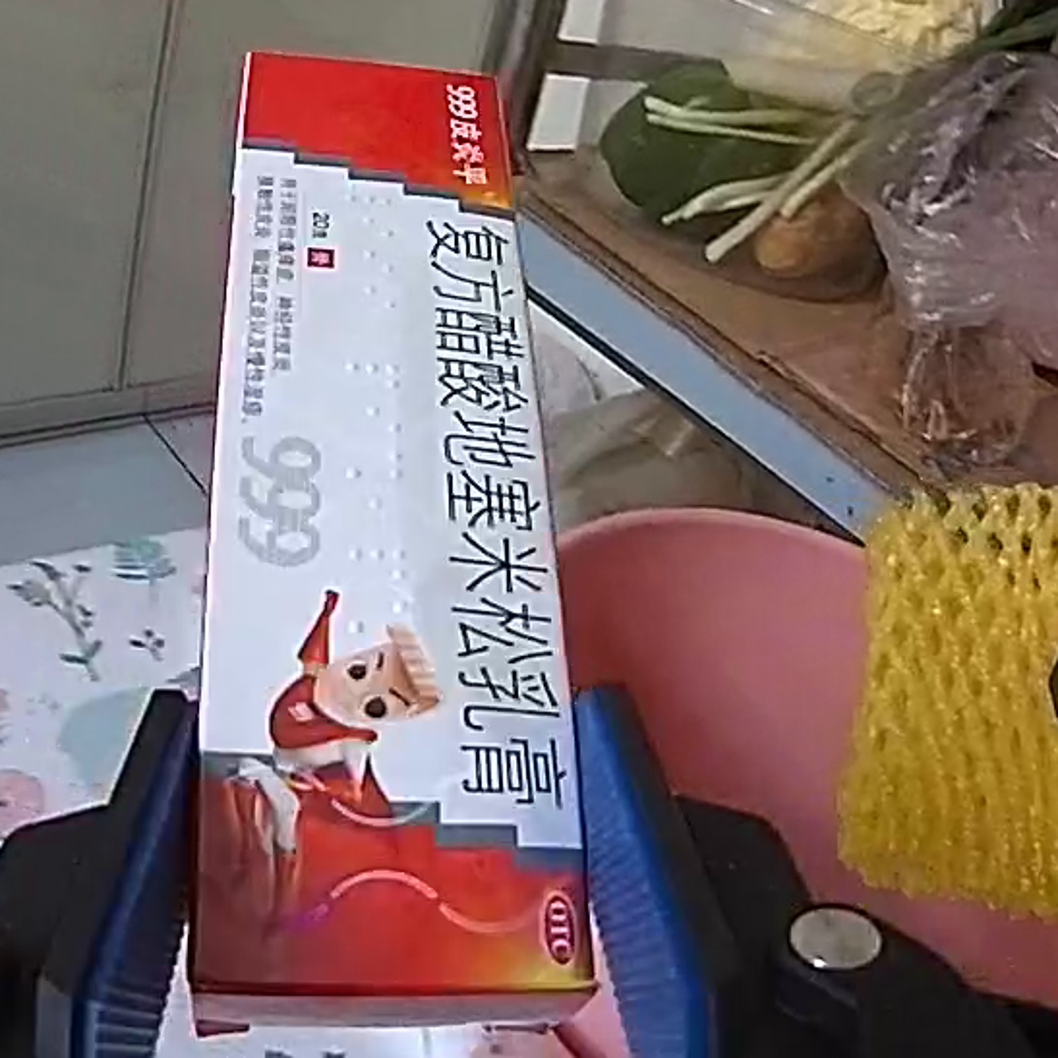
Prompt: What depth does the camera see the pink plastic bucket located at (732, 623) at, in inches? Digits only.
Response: 16.4

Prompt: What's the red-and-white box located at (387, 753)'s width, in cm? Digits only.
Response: 3.8

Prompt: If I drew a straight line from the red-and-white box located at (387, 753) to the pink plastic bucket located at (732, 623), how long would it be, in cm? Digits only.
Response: 32.9

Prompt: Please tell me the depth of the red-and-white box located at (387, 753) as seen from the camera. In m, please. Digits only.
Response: 0.114

